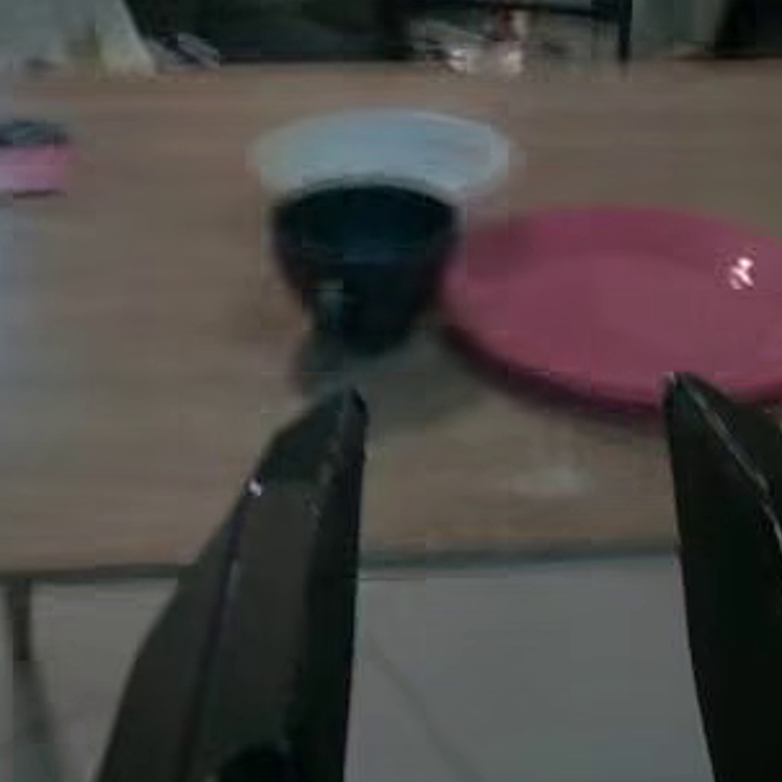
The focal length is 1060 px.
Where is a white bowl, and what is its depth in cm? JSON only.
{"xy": [452, 158], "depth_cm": 62.9}
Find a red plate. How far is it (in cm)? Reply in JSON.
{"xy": [594, 303], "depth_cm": 53.5}
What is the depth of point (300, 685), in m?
0.069
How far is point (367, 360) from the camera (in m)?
0.492
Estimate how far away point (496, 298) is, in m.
0.530
